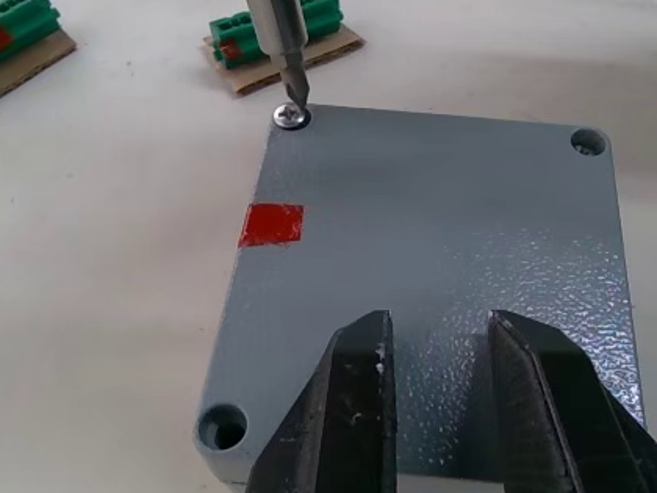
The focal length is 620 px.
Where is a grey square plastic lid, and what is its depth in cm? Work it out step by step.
Pixel: (441, 221)
Edge pixels: (229, 294), (628, 292)
Size in pixels = sqrt((628 - 229)^2 + (294 - 292)^2) = 399 px
Real size: about 7.0 cm
Depth = focal length * real size / size in pixels = 620 * 7.0 / 399 = 10.9 cm
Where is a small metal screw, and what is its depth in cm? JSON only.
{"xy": [290, 115], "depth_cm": 12.7}
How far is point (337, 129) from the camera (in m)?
0.13
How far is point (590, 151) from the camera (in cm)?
12.9
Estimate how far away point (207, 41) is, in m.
0.22
